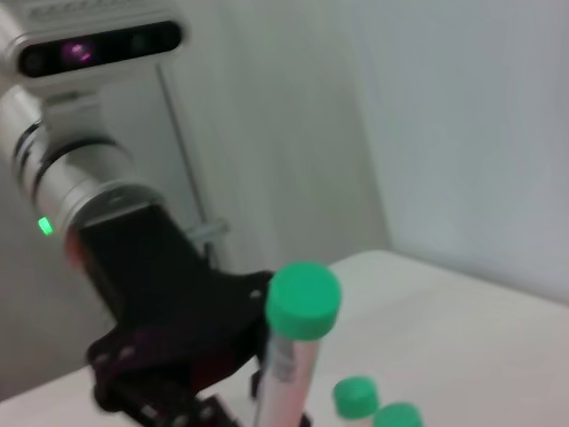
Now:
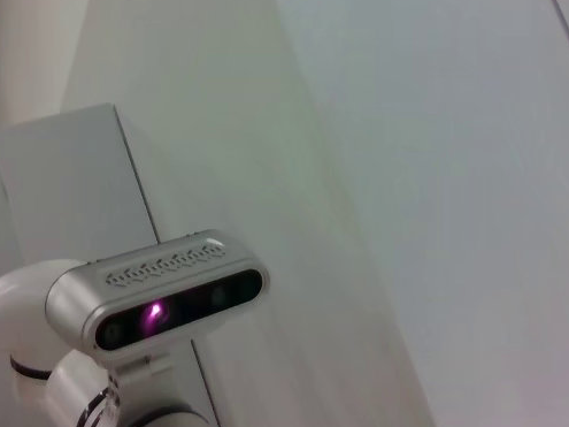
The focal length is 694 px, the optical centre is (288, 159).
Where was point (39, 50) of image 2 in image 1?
out of view
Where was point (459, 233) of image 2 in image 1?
[422, 3]
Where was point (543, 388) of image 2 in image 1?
[473, 154]
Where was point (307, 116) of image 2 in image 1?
out of view
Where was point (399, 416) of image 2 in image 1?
[346, 169]
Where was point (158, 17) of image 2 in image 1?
out of view
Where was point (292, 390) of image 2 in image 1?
[253, 139]
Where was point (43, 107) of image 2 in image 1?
out of view
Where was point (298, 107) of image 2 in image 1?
out of view
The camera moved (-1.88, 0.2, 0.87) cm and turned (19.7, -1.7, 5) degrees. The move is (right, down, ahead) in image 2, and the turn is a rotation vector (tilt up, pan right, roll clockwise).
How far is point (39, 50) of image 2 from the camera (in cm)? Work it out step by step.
Match in image 1: out of view, so can't triangulate
Estimated depth ≈ 241.0 cm
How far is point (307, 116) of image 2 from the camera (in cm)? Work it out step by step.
Match in image 1: out of view, so can't triangulate
Estimated depth ≈ 103.7 cm
